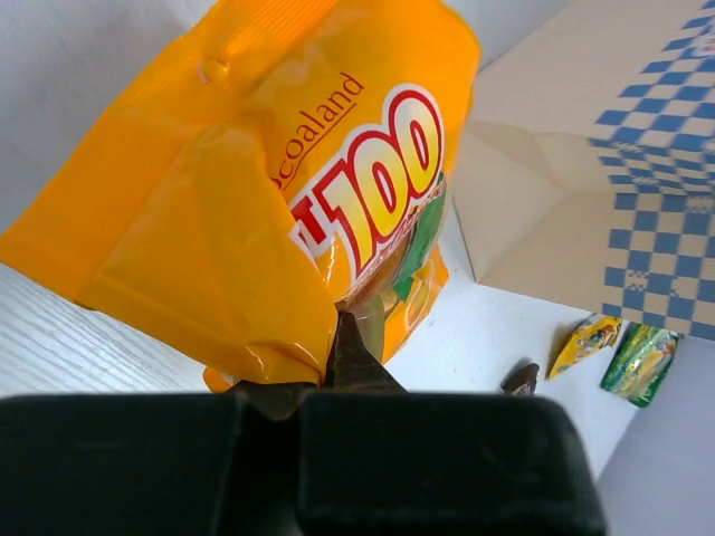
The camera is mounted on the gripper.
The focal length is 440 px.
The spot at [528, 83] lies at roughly 0.265 m from the camera.
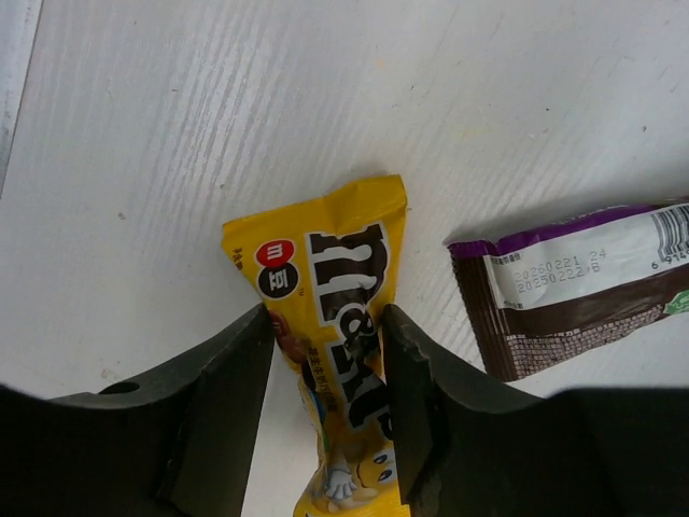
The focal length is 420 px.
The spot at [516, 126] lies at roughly 0.144 m from the camera.
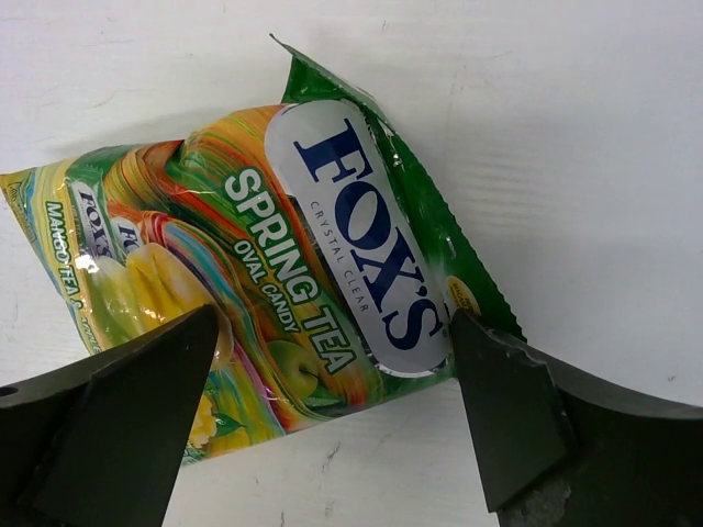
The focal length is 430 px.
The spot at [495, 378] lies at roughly 0.111 m from the camera.
